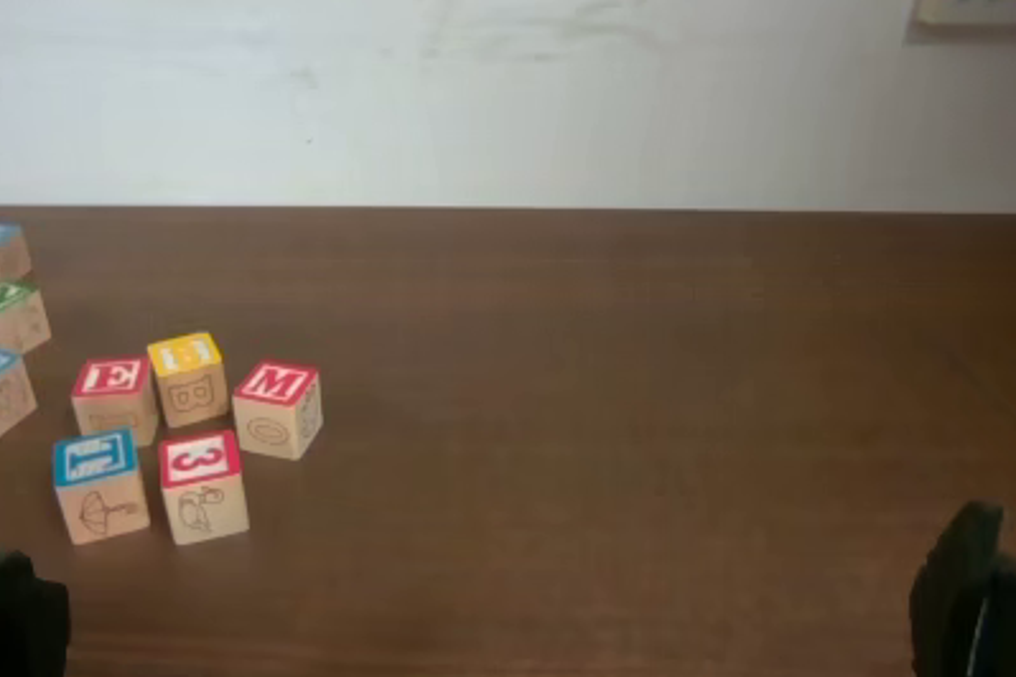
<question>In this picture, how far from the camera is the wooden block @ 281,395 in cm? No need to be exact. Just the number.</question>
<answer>37</answer>
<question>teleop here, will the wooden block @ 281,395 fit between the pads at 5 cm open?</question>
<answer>Yep</answer>
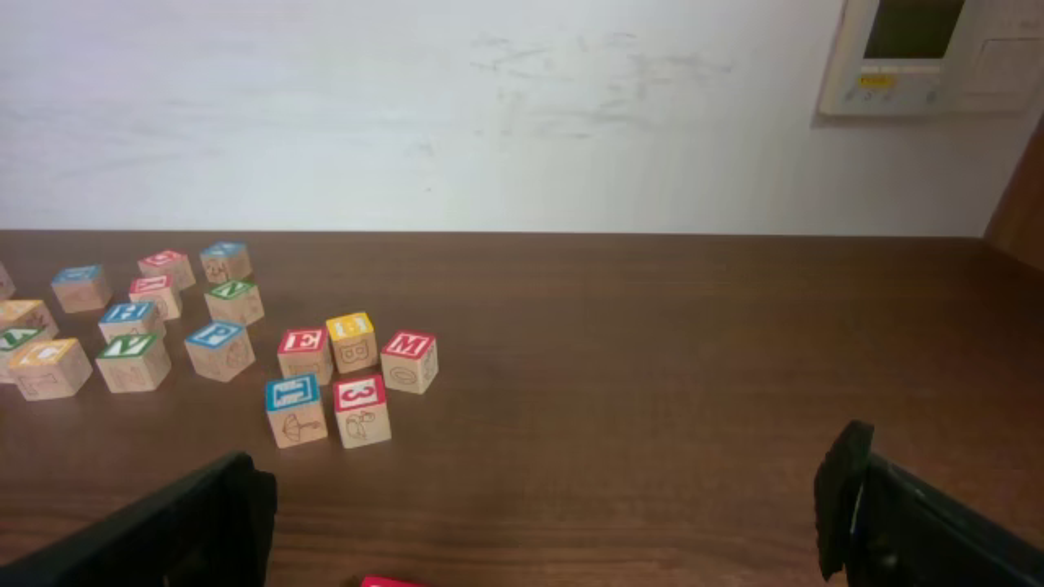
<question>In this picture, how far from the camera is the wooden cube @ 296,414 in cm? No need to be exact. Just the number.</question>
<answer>32</answer>
